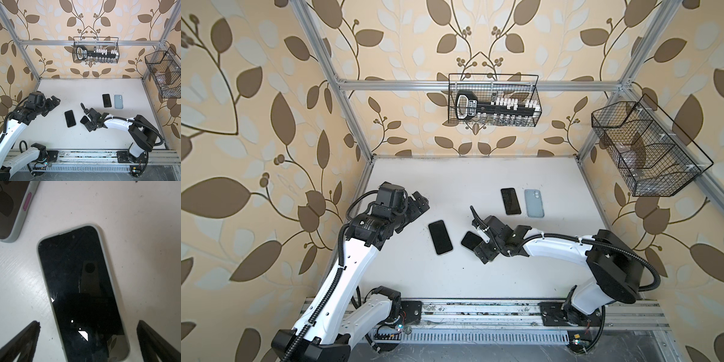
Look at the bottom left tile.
Q1. Estimate how far the phone at [80, 290] sits to the left or right of the gripper tips.
A1. left 7mm

Q2. The phone at [80, 290] - up or down from the gripper's centerline in the wrist image?
[A] down
[B] up
A2. [B] up

Q3. After a 60mm push forward along its pointing axis, is the end effector still shy of the phone at [80, 290]?
[A] Yes
[B] No
A3. [B] No

